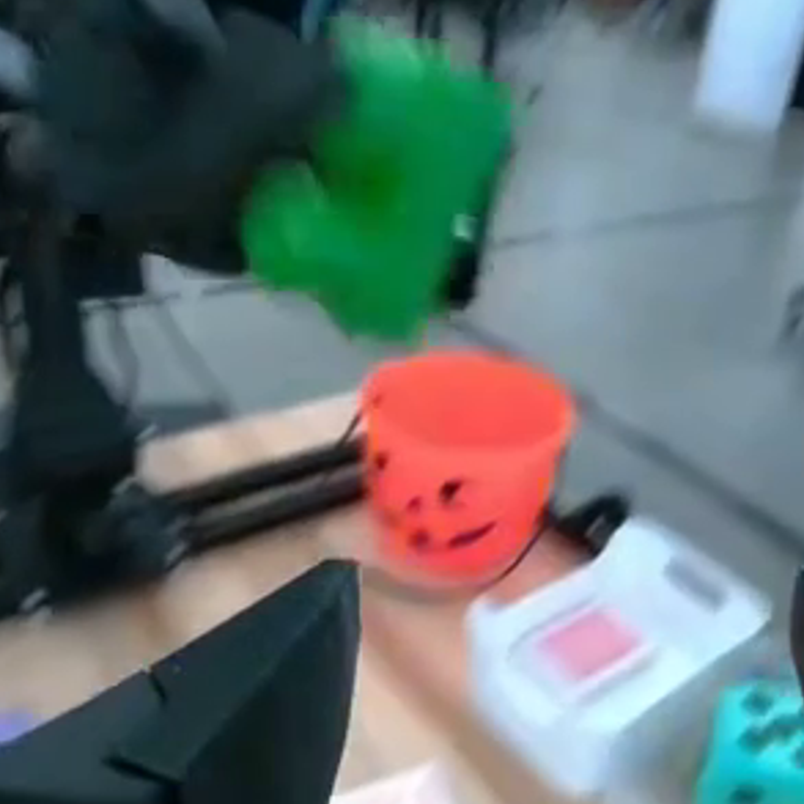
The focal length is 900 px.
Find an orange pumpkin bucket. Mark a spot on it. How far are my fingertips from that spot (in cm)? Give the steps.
Where the fingertips would meet: pixel (580, 600), depth ≈ 10.9 cm
Orange pumpkin bucket: pixel (459, 467), depth ≈ 69.0 cm
Forward = object depth - fingertip depth = 69.0 - 10.9 = 58.1 cm
Right of the fingertips ≈ -3.7 cm
Down from the fingertips ≈ -0.4 cm
Straight-line distance = √(forward² + right² + down²) = √(58.1² + (-3.7)² + (-0.4)²) = 58.2 cm
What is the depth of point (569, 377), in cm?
302.9
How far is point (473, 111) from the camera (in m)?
0.18
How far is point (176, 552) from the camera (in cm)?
71.3
